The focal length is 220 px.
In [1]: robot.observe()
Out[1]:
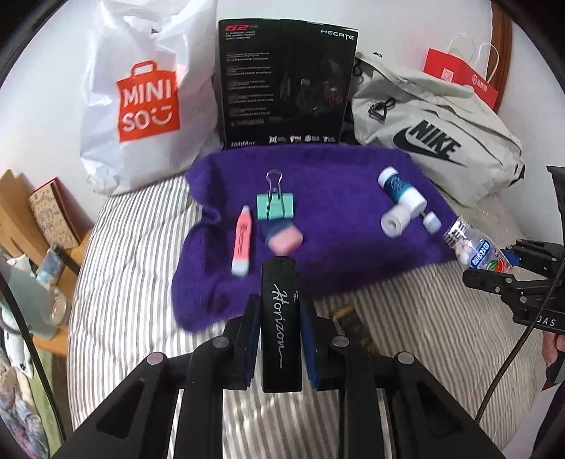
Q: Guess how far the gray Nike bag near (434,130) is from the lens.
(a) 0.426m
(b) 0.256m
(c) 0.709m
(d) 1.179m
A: b
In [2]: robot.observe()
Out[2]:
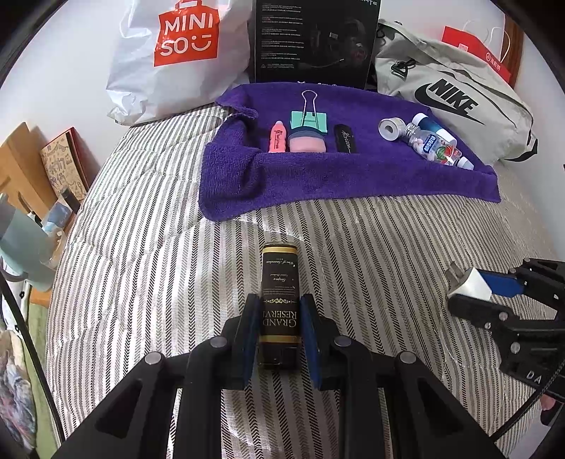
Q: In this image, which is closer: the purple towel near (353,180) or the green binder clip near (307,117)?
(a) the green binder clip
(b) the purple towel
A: b
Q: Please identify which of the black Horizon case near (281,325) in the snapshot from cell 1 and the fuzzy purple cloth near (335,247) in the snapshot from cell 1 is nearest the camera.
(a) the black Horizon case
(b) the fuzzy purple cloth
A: a
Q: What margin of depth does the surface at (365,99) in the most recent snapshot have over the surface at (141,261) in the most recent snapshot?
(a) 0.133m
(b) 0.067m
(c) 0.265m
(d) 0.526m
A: a
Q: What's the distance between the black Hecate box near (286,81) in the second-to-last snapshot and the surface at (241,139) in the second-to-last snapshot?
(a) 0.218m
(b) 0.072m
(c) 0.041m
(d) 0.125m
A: d
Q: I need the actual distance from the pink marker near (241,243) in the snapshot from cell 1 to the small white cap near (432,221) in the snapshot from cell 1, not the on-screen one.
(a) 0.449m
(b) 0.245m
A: b
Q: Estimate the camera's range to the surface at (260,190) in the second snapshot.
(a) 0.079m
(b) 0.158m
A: b
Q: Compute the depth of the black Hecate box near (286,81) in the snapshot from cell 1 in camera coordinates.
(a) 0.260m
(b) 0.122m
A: a
